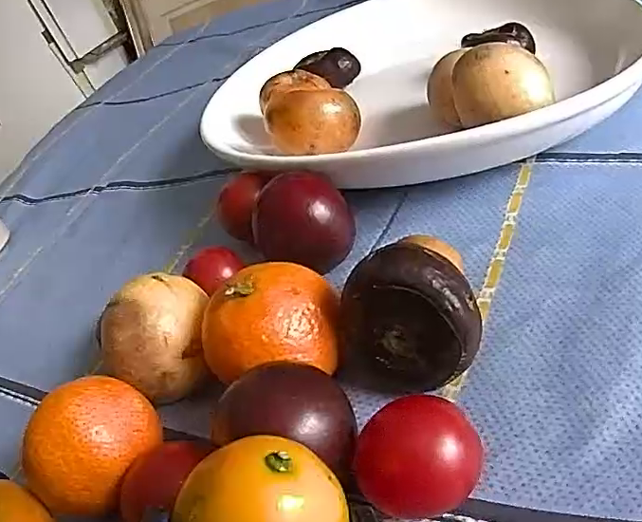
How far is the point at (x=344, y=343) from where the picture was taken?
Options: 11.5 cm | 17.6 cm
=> 17.6 cm
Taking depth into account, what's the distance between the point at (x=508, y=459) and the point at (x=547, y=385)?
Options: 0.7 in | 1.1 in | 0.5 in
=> 1.1 in
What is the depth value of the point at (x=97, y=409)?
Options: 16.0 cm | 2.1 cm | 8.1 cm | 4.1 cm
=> 16.0 cm
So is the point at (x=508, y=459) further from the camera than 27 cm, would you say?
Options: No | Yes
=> No
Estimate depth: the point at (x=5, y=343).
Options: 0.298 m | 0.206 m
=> 0.298 m
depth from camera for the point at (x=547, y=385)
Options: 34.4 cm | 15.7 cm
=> 15.7 cm
